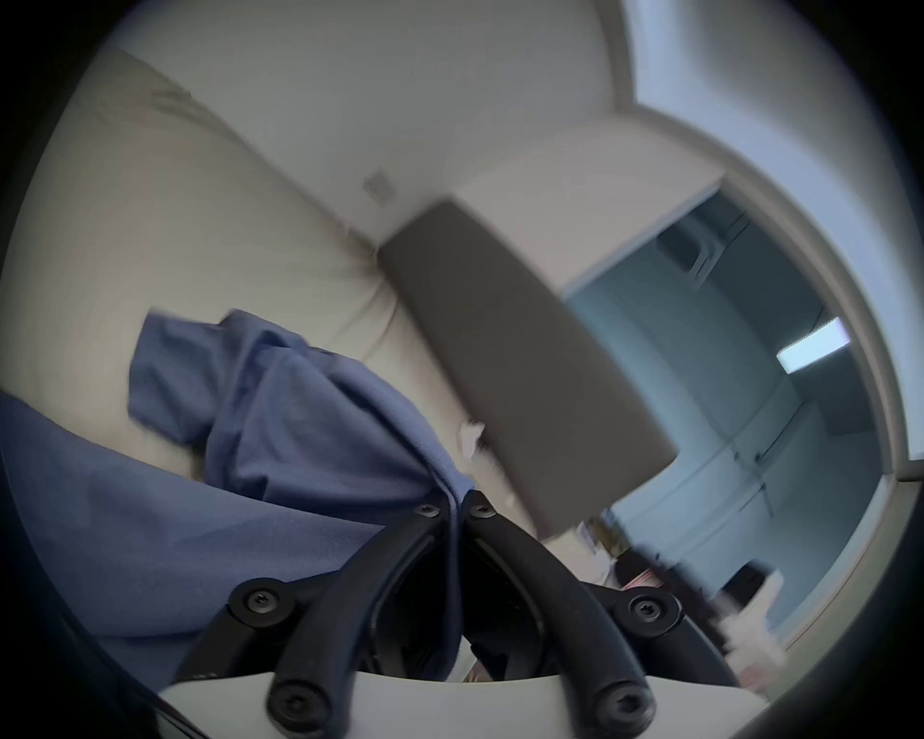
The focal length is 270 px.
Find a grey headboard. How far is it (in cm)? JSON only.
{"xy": [572, 435], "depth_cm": 71.6}
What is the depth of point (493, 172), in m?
1.177
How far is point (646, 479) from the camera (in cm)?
59.9
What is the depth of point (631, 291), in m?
3.045
